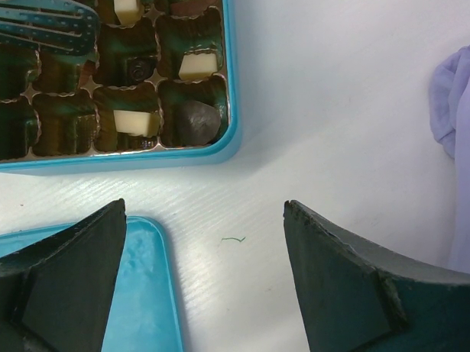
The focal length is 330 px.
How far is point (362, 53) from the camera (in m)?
0.233
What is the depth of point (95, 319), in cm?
10.8
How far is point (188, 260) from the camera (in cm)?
24.1
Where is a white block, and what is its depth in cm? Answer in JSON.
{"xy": [198, 67], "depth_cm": 22.1}
